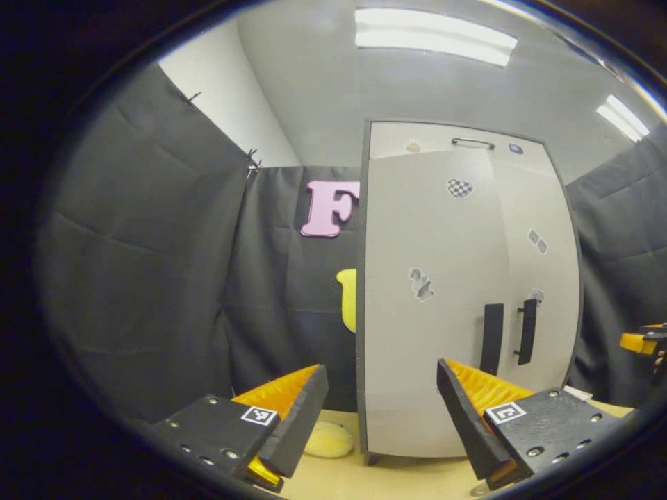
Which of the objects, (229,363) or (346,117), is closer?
(229,363)

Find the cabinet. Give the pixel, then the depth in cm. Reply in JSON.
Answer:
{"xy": [465, 139], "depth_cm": 40.4}

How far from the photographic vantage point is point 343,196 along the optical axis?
1.039m

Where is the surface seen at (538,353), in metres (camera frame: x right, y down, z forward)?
(0.404, 0.246, 0.256)

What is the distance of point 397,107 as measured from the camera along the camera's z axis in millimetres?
1643

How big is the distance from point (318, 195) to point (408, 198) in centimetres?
71.0

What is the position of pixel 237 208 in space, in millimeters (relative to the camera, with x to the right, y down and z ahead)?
(-488, -230, 1025)

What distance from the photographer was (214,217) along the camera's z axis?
855mm

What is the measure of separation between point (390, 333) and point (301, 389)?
284mm

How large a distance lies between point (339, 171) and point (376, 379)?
106.2cm

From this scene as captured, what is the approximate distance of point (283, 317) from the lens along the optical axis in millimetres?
847

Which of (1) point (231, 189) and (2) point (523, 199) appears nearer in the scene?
(2) point (523, 199)

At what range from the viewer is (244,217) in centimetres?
100.6

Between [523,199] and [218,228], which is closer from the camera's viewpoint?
[523,199]

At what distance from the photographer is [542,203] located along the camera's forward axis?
325mm

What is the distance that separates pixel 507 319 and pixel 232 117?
1.878 m

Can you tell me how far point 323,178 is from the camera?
1.091 metres

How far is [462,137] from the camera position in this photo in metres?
0.414
